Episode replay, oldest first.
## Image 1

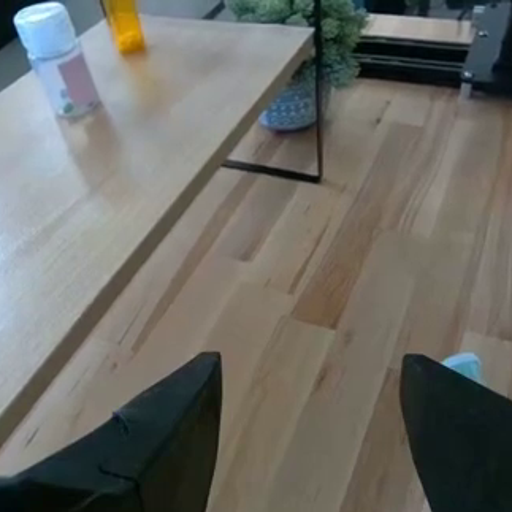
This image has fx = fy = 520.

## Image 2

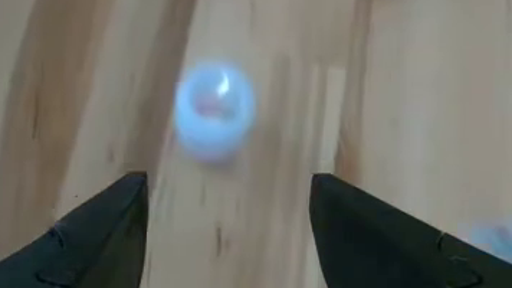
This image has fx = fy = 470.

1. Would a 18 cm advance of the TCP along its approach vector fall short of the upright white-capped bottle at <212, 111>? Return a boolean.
false
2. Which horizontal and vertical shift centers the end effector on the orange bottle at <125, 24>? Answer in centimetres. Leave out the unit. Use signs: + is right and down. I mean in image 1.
-12.6, -11.3
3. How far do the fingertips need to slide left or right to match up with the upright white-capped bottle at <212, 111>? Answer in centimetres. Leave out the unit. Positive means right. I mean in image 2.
-0.4
